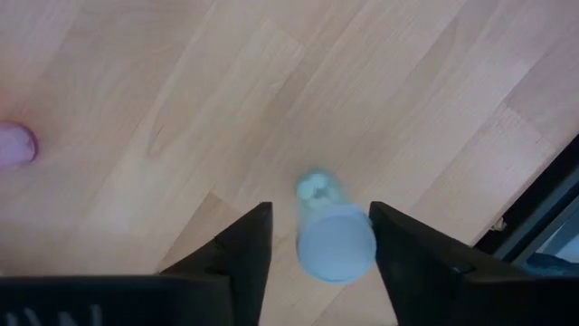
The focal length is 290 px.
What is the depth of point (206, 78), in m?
0.140
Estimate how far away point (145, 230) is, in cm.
15.7
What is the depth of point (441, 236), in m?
0.075
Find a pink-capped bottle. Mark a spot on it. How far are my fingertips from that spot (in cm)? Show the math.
Where the fingertips would meet: pixel (319, 216), depth ≈ 11.0 cm
Pink-capped bottle: pixel (15, 146), depth ≈ 13.8 cm
Ahead = object depth − fingertip depth = 13.8 − 11.0 = 2.8 cm
Right of the fingertips ≈ -14.2 cm
Down from the fingertips ≈ -2.8 cm
Total distance = √(ahead² + right² + down²) = √(2.8² + (-14.2)² + (-2.8)²) = 14.7 cm
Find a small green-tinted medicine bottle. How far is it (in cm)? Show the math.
Pixel: (330, 237)
Edges: (297, 226), (370, 225)
Span in the image = √((370 − 297)² + (226 − 225)²) = 73 px
Real span ≈ 2.6 cm
Depth = focal length × real span / span in the image = 290 × 2.6 / 73 = 10.3 cm
